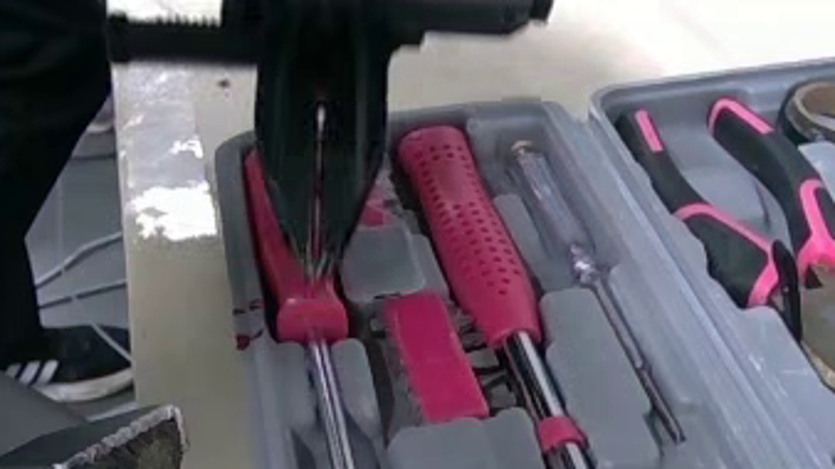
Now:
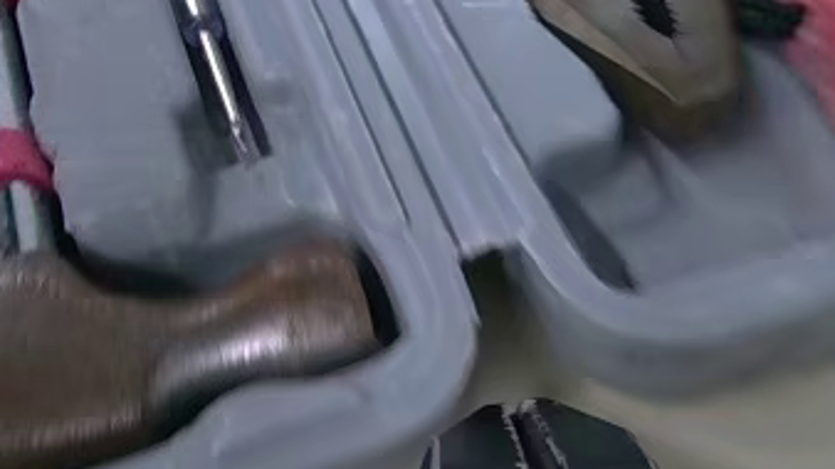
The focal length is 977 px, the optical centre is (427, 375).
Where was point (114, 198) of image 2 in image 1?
[623, 456]
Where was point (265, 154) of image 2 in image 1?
[682, 440]
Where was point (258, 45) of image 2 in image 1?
[677, 383]
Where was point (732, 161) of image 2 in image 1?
out of view
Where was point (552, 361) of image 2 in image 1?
out of view
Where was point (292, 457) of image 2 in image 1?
out of view
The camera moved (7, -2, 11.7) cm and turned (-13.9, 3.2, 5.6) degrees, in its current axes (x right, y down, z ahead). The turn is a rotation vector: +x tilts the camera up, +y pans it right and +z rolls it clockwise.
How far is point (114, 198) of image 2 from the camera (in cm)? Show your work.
Same point in image 1: (623, 456)
Lens distortion: small
Corrected for the turn = (623, 456) rotated by (13.9, -3.2, -5.6) degrees = (564, 201)
Disparity in x = 564 − 114 = 450 px
Pixels from centre = 564 − 427 = 137 px
Depth = (focal length × move right − pixels from centre × move ahead) ÷ disparity = (977 × 7 − 137 × 11.7) ÷ 450 = (6839 − 1602.9) ÷ 450 = 5236.1 ÷ 450 = 11.6 cm
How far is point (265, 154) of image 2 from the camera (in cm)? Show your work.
Same point in image 1: (682, 440)
Lens distortion: small
Corrected for the turn = (682, 440) rotated by (13.9, -3.2, -5.6) degrees = (621, 179)
Disparity in x = 621 − 265 = 356 px
Pixels from centre = 621 − 427 = 194 px
Depth = (focal length × move right − pixels from centre × move ahead) ÷ disparity = (977 × 7 − 194 × 11.7) ÷ 356 = (6839 − 2269.8) ÷ 356 = 4569.2 ÷ 356 = 12.8 cm
